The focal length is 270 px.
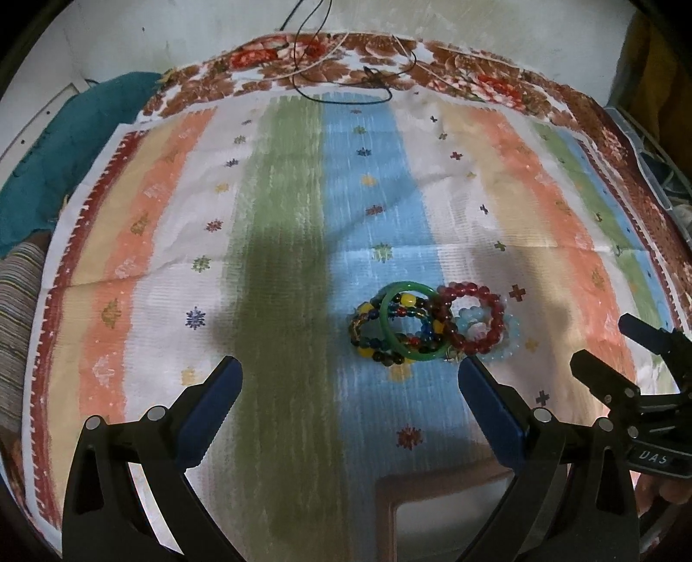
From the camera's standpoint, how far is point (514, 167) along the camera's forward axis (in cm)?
36.0

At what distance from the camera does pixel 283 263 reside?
25.8cm

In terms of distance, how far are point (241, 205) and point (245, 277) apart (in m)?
0.10

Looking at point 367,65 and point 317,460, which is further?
point 367,65

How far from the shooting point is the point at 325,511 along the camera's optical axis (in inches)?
6.00

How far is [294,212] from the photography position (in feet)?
0.94

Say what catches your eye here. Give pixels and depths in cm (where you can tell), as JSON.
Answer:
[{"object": "bracelets", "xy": [433, 327]}, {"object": "metal tin", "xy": [436, 513]}, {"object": "striped cloth", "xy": [280, 260], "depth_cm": 25.9}]

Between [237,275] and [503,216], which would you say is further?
[503,216]

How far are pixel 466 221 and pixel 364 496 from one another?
0.982ft

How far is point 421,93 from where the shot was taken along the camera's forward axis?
44.3 cm

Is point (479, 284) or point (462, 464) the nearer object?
point (462, 464)

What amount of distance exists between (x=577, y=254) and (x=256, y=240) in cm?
43.1

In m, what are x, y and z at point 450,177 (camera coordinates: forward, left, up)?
(0.321, -0.135, 0.145)

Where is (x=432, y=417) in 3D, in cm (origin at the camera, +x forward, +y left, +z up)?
(19.7, -6.9, -11.1)

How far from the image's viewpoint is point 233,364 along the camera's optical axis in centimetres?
10.5

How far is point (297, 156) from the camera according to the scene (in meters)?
0.33

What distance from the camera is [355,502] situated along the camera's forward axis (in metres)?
0.16

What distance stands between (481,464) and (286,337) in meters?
0.21
